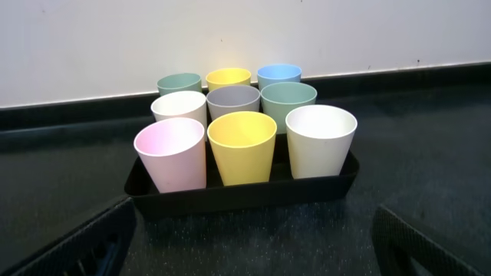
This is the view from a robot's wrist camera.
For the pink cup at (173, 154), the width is 6.6 cm.
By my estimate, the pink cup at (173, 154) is 23.4 cm from the camera.
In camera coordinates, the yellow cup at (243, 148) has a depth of 23.2 cm.
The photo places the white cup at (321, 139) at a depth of 24.3 cm.
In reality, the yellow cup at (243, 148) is 6.3 cm wide.
